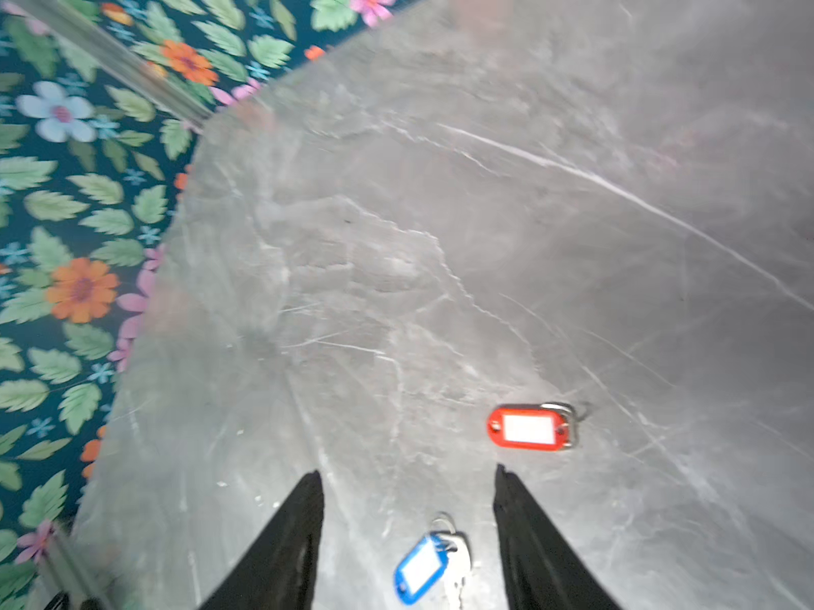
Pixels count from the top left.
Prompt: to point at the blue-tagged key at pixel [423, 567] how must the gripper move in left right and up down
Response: right: 12 mm, then down: 163 mm

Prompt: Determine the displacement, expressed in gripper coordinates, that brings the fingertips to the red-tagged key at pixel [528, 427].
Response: right: 77 mm, then down: 77 mm, then forward: 92 mm

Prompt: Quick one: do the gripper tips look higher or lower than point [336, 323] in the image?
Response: lower

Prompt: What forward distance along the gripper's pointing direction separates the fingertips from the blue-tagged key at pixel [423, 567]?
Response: 63 mm

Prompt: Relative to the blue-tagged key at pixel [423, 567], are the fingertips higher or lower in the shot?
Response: higher

